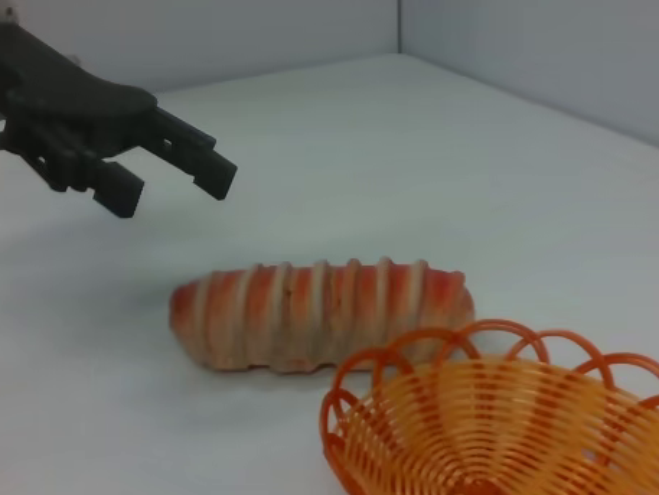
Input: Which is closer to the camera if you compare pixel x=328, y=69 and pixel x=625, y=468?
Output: pixel x=625, y=468
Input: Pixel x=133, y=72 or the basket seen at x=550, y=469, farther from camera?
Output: pixel x=133, y=72
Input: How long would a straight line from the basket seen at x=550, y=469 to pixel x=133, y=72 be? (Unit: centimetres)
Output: approximately 69.3 centimetres
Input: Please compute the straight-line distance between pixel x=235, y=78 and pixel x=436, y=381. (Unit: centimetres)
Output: approximately 65.3 centimetres
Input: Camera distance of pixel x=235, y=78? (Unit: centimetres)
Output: approximately 94.6 centimetres
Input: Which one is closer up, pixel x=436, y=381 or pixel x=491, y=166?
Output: pixel x=436, y=381
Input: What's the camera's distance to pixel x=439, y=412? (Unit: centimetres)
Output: approximately 35.1 centimetres
